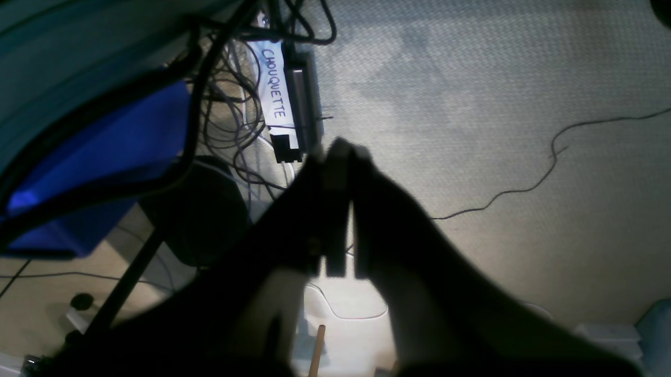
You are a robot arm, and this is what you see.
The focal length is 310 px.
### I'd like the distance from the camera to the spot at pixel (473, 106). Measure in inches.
I'd estimate 26.7 inches.

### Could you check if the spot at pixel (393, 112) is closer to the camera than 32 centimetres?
No.

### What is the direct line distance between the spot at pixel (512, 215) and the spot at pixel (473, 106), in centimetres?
Just about 37.7 centimetres.

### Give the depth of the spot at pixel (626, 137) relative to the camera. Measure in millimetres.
It's about 706 millimetres away.

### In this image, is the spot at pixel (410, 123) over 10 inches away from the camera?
Yes.

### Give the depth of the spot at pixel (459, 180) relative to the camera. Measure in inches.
About 31.6 inches.

